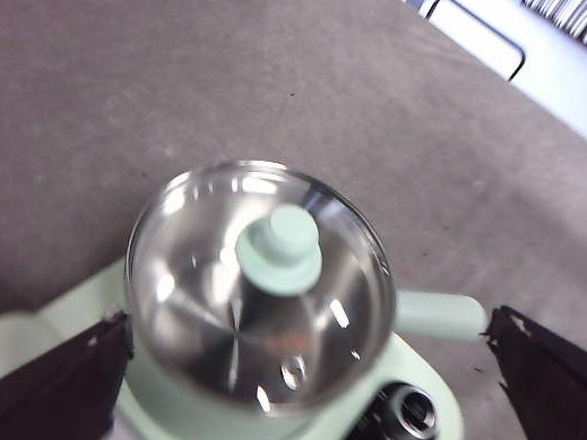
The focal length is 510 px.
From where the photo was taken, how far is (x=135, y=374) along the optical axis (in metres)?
0.287

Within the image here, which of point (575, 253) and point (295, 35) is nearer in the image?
point (575, 253)

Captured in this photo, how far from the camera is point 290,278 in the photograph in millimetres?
276

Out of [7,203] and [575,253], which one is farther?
[575,253]

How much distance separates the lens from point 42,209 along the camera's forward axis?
17.28 inches

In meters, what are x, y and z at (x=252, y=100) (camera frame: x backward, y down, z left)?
(-0.599, -0.141, 0.048)

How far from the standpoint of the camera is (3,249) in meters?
0.410

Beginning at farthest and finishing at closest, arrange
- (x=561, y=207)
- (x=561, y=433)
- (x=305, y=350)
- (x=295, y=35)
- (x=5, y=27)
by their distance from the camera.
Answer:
1. (x=295, y=35)
2. (x=561, y=207)
3. (x=5, y=27)
4. (x=305, y=350)
5. (x=561, y=433)

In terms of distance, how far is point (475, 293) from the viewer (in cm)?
53.0

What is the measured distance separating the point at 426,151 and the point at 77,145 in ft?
1.319

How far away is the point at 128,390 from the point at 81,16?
1.514 ft

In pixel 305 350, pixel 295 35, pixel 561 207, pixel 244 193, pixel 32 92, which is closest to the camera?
pixel 305 350

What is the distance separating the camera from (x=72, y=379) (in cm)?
10.0

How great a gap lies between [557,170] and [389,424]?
0.513 meters

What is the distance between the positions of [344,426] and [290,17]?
571 millimetres

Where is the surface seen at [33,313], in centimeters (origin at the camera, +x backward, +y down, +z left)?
(-38.8, 6.9, 19.0)

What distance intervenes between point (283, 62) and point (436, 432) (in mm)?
475

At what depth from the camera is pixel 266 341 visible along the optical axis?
266mm

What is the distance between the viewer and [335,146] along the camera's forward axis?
0.597 meters

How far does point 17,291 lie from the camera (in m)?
0.394

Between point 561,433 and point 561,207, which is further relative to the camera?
point 561,207

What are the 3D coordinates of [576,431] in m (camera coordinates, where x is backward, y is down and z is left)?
(-0.088, 0.036, -0.049)
